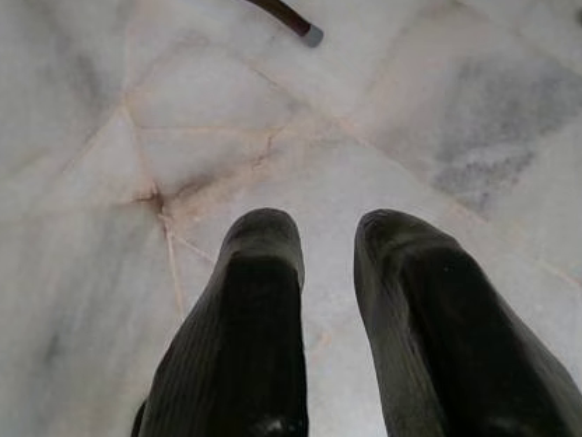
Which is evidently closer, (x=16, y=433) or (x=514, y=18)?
(x=16, y=433)

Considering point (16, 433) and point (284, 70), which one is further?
point (284, 70)

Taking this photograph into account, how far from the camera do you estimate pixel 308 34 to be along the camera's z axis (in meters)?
0.762

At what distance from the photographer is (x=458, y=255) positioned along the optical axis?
2.97 inches

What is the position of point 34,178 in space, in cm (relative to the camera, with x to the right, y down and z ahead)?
(-33.4, -5.2, 70.7)

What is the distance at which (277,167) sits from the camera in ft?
2.405

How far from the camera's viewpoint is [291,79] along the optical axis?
0.764 m

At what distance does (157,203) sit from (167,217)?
23 mm

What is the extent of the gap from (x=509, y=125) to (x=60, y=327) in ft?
2.082

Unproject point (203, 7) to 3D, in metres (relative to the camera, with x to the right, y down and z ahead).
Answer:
(-0.125, -0.301, 0.781)

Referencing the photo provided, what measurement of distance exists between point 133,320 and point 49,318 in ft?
0.338

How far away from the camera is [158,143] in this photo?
0.728 m

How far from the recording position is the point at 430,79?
784 millimetres

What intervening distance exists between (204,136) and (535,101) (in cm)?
45.2

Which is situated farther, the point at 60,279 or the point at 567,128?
the point at 567,128

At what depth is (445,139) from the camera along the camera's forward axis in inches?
30.00

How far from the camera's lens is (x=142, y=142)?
72.7 centimetres

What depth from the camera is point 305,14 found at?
794 millimetres

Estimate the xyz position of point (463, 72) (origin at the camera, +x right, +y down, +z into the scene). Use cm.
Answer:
(23.8, -20.3, 79.3)

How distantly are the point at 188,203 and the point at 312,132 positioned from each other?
0.621ft

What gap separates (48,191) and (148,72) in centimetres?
20.9
